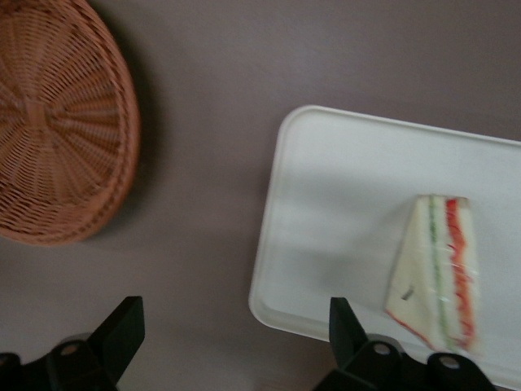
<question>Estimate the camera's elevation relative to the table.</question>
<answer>0.342 metres.</answer>
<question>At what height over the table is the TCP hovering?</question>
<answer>0.202 metres.</answer>
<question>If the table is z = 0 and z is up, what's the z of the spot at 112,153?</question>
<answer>0.015 metres.</answer>
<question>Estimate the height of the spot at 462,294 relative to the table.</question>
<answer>0.080 metres.</answer>
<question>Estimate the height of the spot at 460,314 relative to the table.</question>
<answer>0.091 metres.</answer>
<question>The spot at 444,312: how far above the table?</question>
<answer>0.088 metres.</answer>
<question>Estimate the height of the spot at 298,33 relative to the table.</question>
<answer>0.000 metres.</answer>
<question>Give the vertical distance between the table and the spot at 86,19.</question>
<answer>0.048 metres.</answer>
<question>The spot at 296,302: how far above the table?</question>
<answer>0.000 metres.</answer>
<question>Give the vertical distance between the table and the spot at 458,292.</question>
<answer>0.078 metres.</answer>
